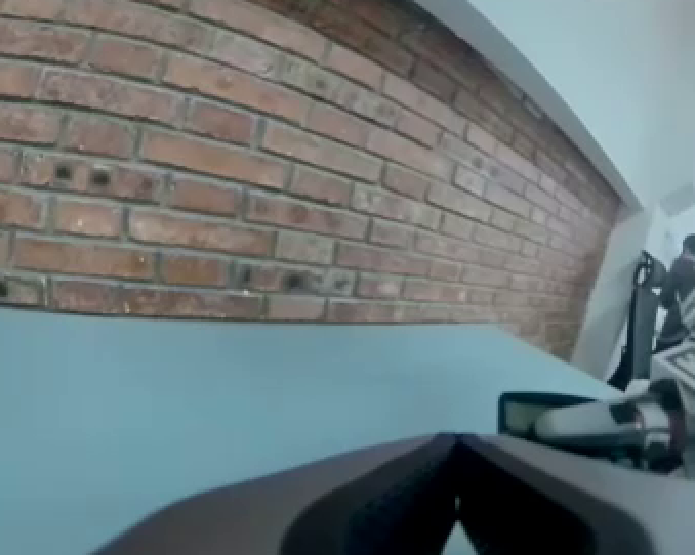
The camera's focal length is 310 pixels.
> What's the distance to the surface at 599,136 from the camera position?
0.677 m from the camera.
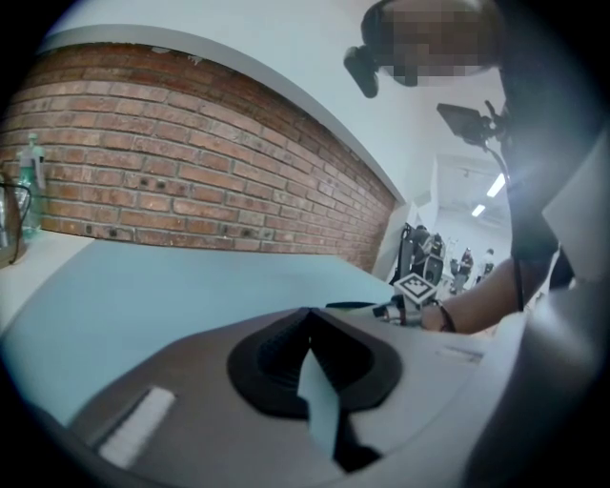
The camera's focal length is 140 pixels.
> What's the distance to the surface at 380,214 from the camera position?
1.297 m from the camera.
